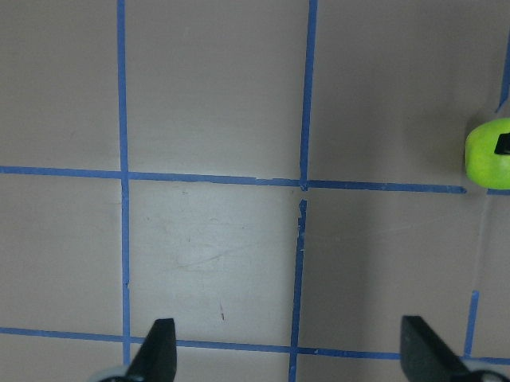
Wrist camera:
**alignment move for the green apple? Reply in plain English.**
The offset is 24.3cm right and 6.1cm up.

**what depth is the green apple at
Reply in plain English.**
Maybe 41.2cm.

